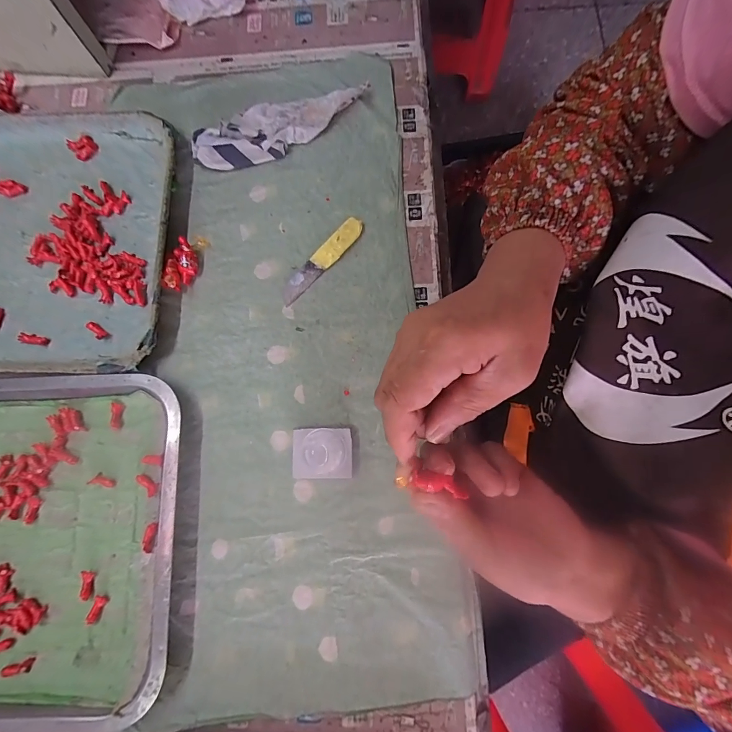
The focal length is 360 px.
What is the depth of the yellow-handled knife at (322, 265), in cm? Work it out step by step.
Edges: (361, 221), (285, 301)
Physical size across the view ~ 10.5 cm
Apparent size = sqrt((361 - 285)**2 + (301 - 221)**2) = 110 px
Distance from the camera = focal length * physical size / apparent size = 360 * 10.5 / 110 = 34.4 cm
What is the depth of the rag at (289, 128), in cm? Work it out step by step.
Edges: (193, 135), (367, 89)
Physical size across the view ~ 17.8 cm
Apparent size = sqrt((367 - 193)**2 + (135 - 89)**2) = 180 px
Distance from the camera = focal length * physical size / apparent size = 360 * 17.8 / 180 = 35.6 cm
